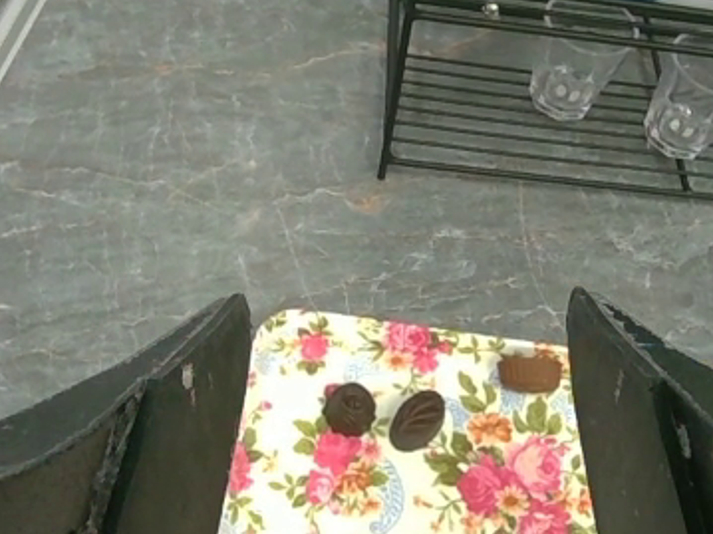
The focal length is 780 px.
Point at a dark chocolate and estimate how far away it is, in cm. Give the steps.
Pixel: (416, 421)
Edges: (417, 394), (417, 449)
Apparent span = 449 - 394 = 55 px
Actual span ≈ 2.9 cm
Distance from the camera = focal length × actual span / apparent span = 780 × 2.9 / 55 = 41.1 cm
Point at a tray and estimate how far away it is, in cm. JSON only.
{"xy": [477, 525], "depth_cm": 40.0}
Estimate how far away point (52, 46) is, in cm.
54.8
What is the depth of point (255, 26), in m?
0.59
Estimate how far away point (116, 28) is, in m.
0.57
